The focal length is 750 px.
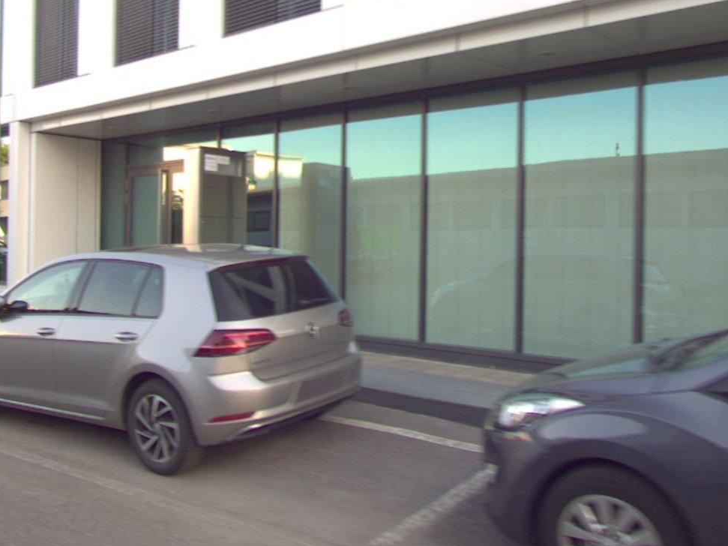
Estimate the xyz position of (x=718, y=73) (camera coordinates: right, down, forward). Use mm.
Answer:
(3700, -2034, 7827)

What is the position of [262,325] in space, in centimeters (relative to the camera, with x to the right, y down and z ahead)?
(-66, 33, 482)

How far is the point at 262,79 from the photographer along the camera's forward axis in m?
9.16

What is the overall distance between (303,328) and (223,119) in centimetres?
720

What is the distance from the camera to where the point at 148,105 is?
35.1 feet

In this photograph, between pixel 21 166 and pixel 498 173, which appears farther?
pixel 498 173

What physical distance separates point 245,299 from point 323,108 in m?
5.69

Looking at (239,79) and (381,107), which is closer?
(239,79)

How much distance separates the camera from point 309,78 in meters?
8.67

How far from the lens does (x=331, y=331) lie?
5.31 metres

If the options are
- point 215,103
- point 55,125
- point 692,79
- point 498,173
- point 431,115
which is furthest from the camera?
point 498,173

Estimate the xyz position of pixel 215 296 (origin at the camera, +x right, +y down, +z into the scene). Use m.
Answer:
(-0.97, 0.15, 4.88)

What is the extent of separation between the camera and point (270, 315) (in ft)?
16.3

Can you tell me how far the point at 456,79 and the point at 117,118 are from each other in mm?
5800

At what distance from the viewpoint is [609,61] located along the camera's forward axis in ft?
24.9

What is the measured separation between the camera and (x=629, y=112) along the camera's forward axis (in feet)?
24.4

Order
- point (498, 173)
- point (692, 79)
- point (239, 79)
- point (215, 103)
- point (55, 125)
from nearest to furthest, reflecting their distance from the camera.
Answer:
point (692, 79) → point (239, 79) → point (215, 103) → point (55, 125) → point (498, 173)

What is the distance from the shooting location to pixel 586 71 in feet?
25.4

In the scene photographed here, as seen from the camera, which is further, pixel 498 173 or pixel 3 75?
pixel 498 173

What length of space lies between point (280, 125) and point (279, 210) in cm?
171

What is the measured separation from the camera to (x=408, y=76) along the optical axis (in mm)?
8505

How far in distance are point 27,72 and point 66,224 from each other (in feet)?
8.85

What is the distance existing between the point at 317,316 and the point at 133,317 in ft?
4.15
